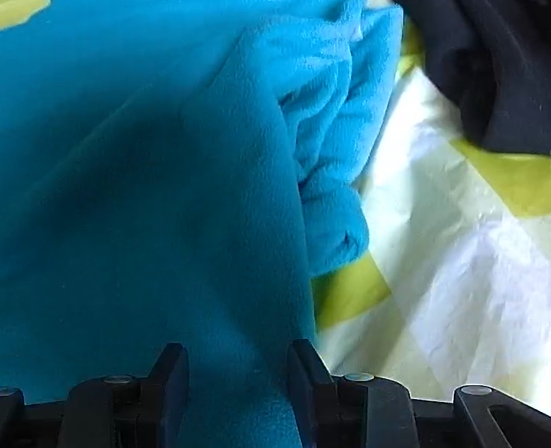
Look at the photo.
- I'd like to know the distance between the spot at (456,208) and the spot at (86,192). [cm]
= 13.5
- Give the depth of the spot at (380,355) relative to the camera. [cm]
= 16.2
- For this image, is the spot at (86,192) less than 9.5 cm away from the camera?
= Nope.
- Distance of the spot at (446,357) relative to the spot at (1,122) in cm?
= 23.3
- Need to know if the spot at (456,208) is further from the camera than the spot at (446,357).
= Yep.
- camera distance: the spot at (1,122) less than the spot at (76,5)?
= Yep.
